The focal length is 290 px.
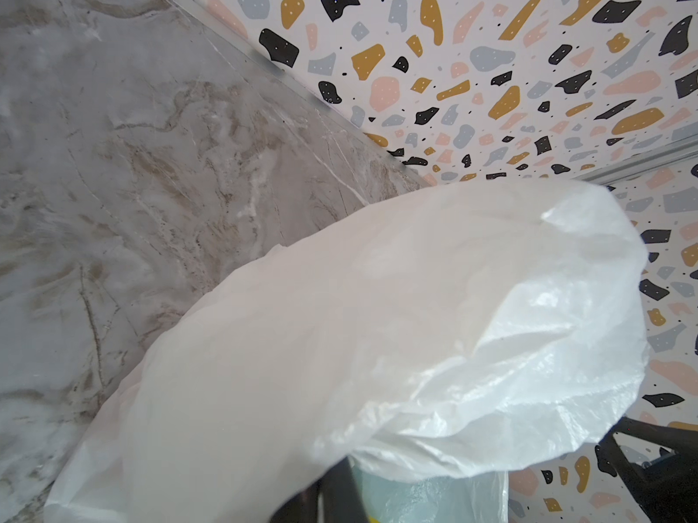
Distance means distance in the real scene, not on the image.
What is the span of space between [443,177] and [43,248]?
0.704 m

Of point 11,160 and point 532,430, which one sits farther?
point 11,160

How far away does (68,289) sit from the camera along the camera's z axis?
0.672ft

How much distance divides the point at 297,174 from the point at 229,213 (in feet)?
0.402

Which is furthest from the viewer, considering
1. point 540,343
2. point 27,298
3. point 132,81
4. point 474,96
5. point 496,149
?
point 496,149

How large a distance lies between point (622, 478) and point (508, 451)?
0.219 meters

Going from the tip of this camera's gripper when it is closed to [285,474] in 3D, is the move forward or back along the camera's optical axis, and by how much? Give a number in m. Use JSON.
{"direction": "back", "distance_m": 0.021}

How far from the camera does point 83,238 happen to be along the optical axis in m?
0.217

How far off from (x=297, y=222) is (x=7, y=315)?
0.275m

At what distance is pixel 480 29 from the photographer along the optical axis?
421 millimetres

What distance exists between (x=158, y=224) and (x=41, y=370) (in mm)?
134

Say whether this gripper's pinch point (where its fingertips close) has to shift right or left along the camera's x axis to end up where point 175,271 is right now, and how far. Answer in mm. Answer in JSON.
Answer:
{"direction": "left", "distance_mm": 155}

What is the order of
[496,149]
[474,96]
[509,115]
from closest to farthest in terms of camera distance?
[474,96] < [509,115] < [496,149]

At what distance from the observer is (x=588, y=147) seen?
0.641 metres

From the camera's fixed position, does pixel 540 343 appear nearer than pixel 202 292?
Yes

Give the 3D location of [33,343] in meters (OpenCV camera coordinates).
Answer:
(-0.222, 0.054, 0.185)

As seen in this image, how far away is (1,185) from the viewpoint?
0.191 m

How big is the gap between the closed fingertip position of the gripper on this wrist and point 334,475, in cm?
2.5

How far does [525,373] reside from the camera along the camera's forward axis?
0.278ft

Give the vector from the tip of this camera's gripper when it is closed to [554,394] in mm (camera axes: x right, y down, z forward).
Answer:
(71, -17, 3)

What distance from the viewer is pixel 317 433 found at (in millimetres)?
73

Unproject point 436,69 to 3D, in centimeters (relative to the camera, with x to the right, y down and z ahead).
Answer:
(12.9, -27.0, 47.0)

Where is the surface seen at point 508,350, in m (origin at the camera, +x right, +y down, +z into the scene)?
(0.042, 0.023, 0.082)

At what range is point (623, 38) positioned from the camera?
1.461 feet

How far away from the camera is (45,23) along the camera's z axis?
0.756 ft

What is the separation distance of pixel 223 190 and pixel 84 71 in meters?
0.142

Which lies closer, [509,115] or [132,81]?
[132,81]
